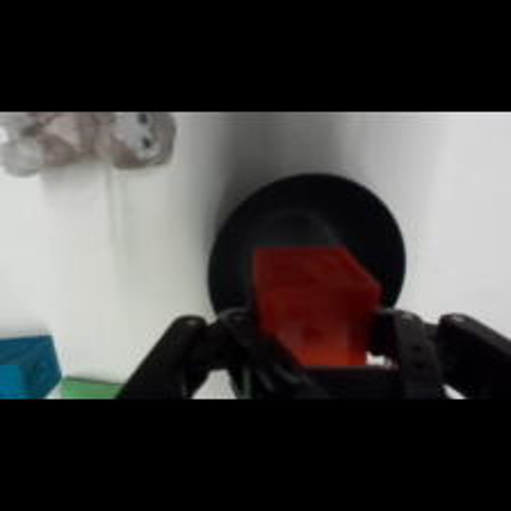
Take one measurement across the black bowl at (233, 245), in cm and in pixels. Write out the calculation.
Real size ≈ 16.1 cm
Edge pixels: (213, 244), (403, 237)
Apparent size = √((403 - 213)² + (244 - 237)²) = 190 px
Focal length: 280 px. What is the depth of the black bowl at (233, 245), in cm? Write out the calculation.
Distance = focal length × real size / apparent size = 280 × 16.1 / 190 = 23.7 cm
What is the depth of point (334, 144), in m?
0.27
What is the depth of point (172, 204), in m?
0.28
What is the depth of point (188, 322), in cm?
11.0
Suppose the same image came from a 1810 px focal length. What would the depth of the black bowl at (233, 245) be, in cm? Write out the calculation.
Distance = focal length × real size / apparent size = 1810 × 16.1 / 190 = 153.4 cm
